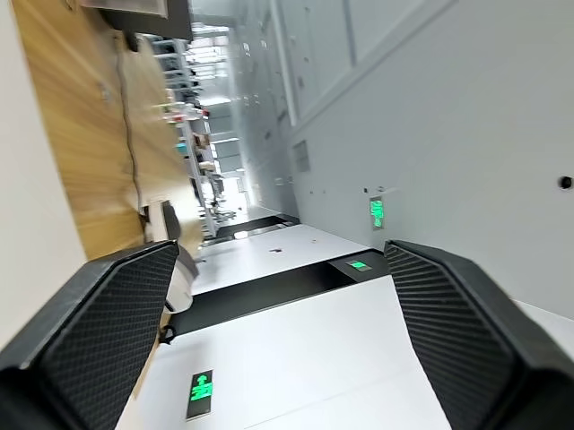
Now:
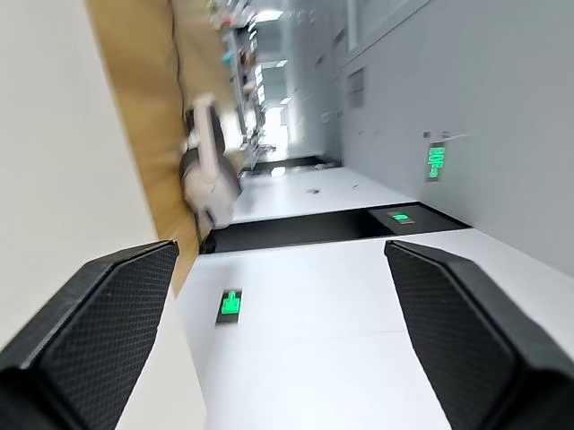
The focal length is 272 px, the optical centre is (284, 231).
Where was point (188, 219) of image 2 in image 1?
hidden
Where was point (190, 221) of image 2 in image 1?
hidden
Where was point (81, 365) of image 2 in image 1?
on the gripper
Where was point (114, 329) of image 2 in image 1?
on the gripper
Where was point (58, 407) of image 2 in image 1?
on the gripper
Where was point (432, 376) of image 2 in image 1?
on the gripper
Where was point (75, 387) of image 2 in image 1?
on the gripper
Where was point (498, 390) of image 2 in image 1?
on the gripper
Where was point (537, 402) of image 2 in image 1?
on the gripper
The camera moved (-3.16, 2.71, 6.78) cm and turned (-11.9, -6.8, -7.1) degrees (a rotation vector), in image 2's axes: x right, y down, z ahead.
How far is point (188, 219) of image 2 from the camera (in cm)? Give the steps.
Same point in image 1: hidden, so can't triangulate
Depth ≈ 53.4 cm
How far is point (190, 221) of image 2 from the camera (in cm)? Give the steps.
Same point in image 1: hidden, so can't triangulate
Depth ≈ 53.8 cm
